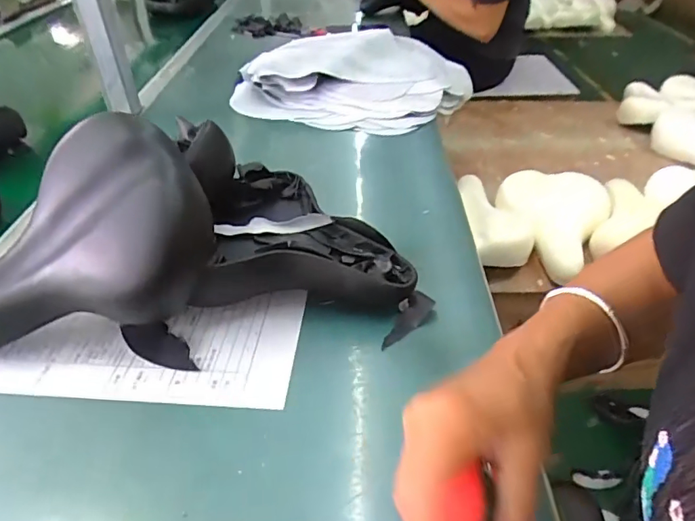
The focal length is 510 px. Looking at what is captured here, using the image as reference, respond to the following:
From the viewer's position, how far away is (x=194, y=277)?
0.429 metres

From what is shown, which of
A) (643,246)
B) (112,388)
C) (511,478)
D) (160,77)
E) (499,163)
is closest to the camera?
(511,478)

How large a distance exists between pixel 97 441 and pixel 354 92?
2.239 feet

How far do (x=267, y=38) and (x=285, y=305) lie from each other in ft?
3.362

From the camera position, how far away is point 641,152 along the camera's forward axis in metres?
1.195

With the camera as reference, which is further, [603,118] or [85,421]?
[603,118]

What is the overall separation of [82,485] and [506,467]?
280 mm

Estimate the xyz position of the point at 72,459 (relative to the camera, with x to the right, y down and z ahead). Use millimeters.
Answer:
(-196, 142, 364)

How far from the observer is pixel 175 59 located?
1.381m

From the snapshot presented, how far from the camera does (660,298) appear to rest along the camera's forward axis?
1.087ft

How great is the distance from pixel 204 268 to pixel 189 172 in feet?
0.262

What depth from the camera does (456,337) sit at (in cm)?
46.3

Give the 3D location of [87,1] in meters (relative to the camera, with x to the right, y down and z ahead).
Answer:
(-0.382, -0.380, 0.751)

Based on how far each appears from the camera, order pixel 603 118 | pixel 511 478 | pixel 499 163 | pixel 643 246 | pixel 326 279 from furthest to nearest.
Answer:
pixel 603 118 > pixel 499 163 > pixel 326 279 > pixel 643 246 > pixel 511 478

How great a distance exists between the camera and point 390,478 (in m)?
0.349

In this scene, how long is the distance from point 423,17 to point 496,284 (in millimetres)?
1211

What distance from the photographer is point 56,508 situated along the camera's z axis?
0.332 m

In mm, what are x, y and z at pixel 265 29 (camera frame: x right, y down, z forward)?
(-202, -573, 1269)

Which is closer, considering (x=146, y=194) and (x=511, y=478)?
(x=511, y=478)

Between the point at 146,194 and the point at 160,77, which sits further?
the point at 160,77

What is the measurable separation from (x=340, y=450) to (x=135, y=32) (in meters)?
2.491

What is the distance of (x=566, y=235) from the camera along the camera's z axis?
932 millimetres

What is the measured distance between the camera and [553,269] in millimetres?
881
